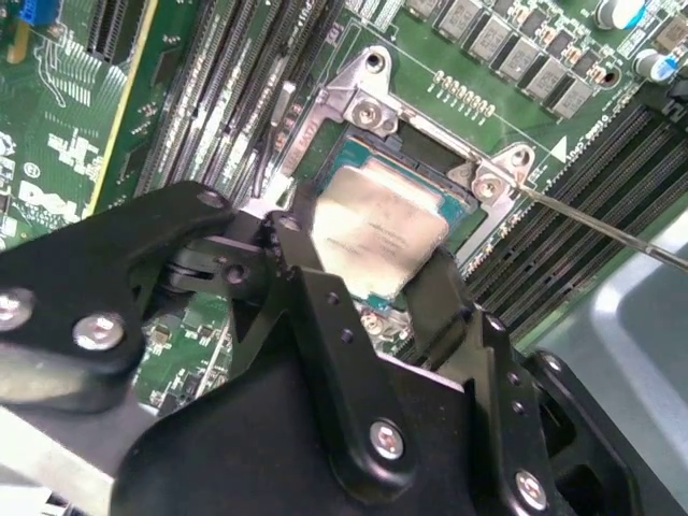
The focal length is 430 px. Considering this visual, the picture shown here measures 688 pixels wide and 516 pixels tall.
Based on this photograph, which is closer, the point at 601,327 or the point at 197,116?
the point at 197,116

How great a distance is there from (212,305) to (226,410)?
4.71 inches

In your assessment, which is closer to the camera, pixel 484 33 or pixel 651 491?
pixel 651 491

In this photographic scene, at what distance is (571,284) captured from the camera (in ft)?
0.54

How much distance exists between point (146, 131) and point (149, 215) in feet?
0.15

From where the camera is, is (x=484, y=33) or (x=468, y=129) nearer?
(x=484, y=33)

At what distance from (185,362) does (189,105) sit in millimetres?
118

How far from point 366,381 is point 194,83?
4.11 inches

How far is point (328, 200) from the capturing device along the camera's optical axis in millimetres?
140

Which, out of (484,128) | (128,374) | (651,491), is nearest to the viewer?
(128,374)

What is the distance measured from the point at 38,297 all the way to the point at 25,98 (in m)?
0.10

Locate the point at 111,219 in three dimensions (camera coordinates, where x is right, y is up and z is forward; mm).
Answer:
(-46, 7, 83)

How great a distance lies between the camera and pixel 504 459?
70mm

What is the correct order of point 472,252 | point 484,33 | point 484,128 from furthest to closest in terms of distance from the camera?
point 472,252 > point 484,128 > point 484,33

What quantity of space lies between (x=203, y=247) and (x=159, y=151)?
0.06 meters

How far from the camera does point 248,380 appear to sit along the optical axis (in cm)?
7.0

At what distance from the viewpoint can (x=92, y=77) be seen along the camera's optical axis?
128mm

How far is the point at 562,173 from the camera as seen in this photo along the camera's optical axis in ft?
0.47

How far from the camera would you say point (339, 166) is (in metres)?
0.14

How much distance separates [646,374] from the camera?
140 mm

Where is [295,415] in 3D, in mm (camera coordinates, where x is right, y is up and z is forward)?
(-7, -25, 67)

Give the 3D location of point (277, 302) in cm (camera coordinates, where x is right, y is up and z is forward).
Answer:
(-1.4, -1.0, 9.4)

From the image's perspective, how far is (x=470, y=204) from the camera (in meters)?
0.14
